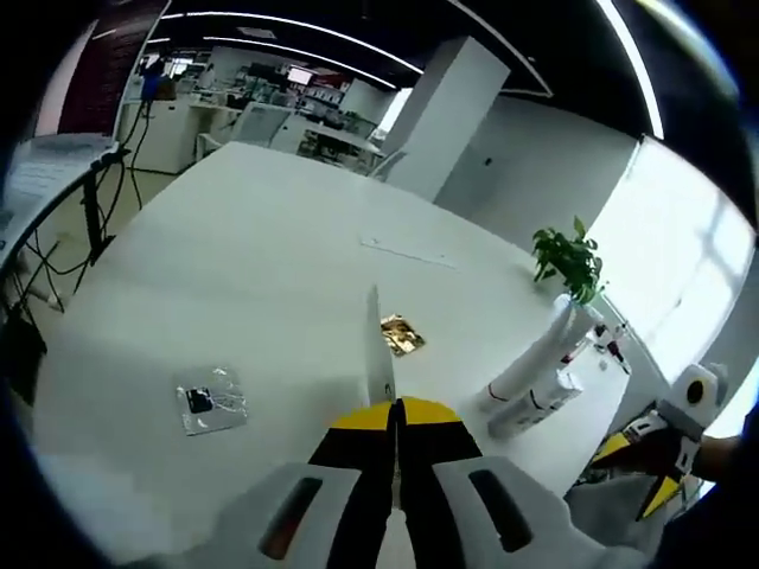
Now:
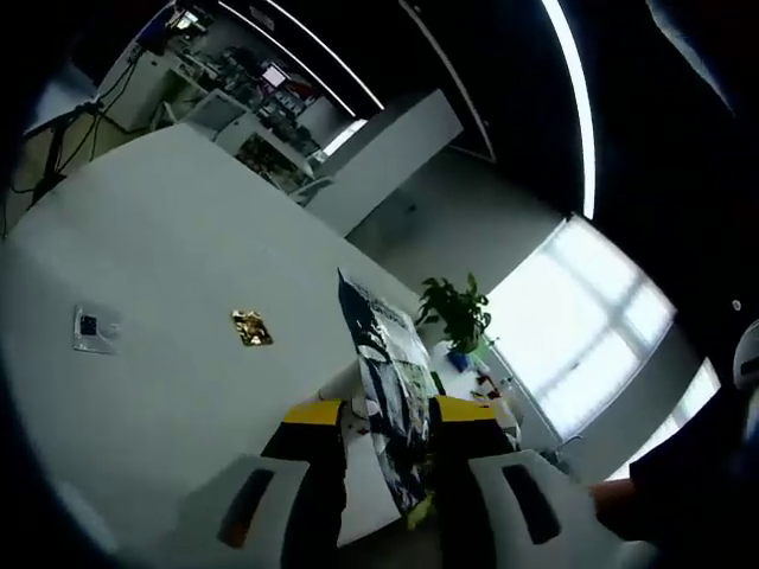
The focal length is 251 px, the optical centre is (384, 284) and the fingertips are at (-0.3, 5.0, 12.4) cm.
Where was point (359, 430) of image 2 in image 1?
[535, 421]
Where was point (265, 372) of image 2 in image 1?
[428, 381]
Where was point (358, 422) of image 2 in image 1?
[535, 413]
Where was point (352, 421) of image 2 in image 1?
[531, 412]
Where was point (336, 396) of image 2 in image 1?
[513, 391]
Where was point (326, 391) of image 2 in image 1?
[501, 385]
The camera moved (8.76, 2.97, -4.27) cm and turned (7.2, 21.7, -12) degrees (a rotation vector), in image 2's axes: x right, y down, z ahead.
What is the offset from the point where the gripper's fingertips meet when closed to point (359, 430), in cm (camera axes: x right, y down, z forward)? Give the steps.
Match in image 1: (535, 421)
Lens distortion: too large to triangulate
Depth ≈ 30.3 cm
Right of the camera ≈ -3.3 cm
Down from the camera ≈ 20.2 cm
Offset = (right, down, depth) − fingertips = (-3.3, 20.2, 30.3) − (-0.3, 5.0, 12.4) = (-3.0, 15.2, 17.9) cm
Between the fingers? no
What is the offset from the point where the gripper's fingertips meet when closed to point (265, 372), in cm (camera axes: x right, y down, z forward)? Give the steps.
Match in image 1: (428, 381)
Lens distortion: too large to triangulate
Depth ≈ 31.9 cm
Right of the camera ≈ -17.3 cm
Down from the camera ≈ 12.8 cm
Offset = (right, down, depth) − fingertips = (-17.3, 12.8, 31.9) − (-0.3, 5.0, 12.4) = (-17.0, 7.8, 19.5) cm
Between the fingers? no
